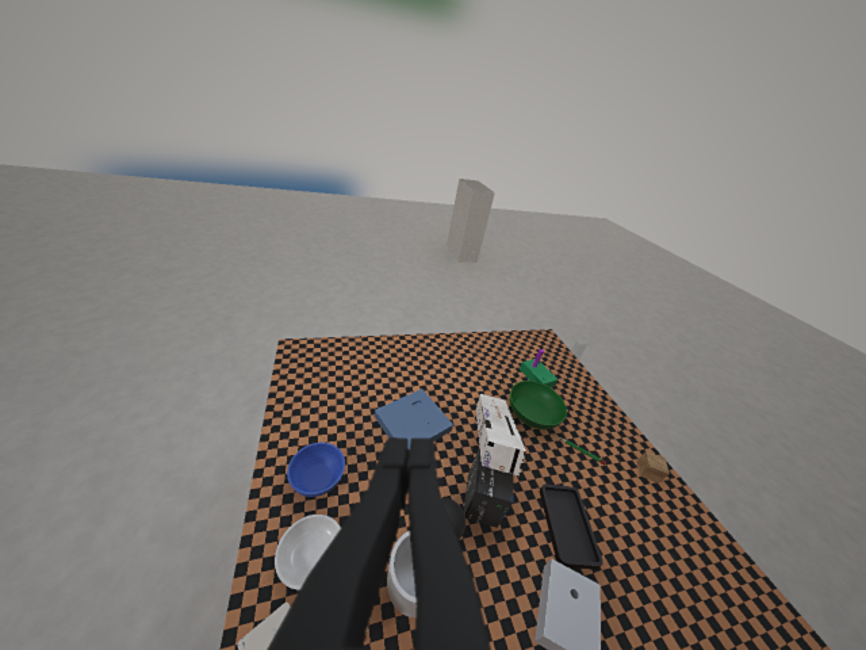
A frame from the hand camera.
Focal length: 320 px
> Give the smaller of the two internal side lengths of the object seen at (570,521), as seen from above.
54 millimeters
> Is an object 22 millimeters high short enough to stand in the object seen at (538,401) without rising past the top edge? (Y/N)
Y
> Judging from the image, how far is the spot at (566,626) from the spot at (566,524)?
135 millimeters
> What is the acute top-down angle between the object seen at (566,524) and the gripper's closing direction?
90°
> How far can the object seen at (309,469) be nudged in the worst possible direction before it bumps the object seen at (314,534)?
23 millimeters
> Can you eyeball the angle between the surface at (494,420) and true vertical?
60°
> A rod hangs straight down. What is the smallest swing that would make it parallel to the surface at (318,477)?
90°
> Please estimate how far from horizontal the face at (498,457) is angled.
60°
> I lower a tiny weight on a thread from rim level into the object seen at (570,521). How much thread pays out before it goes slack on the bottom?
8 millimeters
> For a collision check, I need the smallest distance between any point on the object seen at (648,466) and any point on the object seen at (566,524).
149 millimeters
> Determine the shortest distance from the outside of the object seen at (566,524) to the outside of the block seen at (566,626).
12 millimeters
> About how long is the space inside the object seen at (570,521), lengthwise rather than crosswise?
101 millimeters
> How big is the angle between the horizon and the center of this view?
36°
